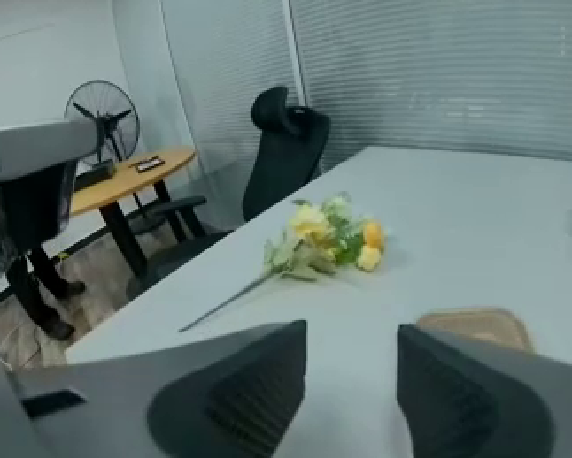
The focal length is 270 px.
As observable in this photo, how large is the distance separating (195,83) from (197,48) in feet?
0.717

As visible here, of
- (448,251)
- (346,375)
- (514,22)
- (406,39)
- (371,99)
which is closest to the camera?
(346,375)

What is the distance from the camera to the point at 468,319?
0.221 meters

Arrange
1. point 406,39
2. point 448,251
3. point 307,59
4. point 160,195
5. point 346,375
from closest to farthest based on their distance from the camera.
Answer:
point 346,375 < point 448,251 < point 406,39 < point 307,59 < point 160,195

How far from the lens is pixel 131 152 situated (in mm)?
2192

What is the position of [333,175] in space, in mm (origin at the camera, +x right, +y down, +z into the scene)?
(132, -150, 737)

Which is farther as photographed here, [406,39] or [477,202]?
[406,39]

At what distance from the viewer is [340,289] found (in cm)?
36.3

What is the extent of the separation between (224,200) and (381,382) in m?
1.828

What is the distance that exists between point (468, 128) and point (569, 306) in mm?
645

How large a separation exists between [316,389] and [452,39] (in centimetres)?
86.8

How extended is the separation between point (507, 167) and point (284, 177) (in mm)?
740

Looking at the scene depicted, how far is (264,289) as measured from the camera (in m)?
0.408

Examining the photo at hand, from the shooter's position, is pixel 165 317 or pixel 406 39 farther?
pixel 406 39

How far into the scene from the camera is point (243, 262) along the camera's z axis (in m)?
0.483

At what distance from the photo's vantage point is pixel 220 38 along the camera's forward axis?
1.162m

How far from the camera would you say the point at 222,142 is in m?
1.591

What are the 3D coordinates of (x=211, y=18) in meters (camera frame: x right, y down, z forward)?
(-0.435, -1.036, 1.136)

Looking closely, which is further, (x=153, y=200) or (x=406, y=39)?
(x=153, y=200)

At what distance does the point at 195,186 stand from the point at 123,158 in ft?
2.568

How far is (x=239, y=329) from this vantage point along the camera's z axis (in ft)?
1.158

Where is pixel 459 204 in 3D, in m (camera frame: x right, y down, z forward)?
(0.338, -0.043, 0.450)

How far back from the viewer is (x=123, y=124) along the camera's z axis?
213.6 cm
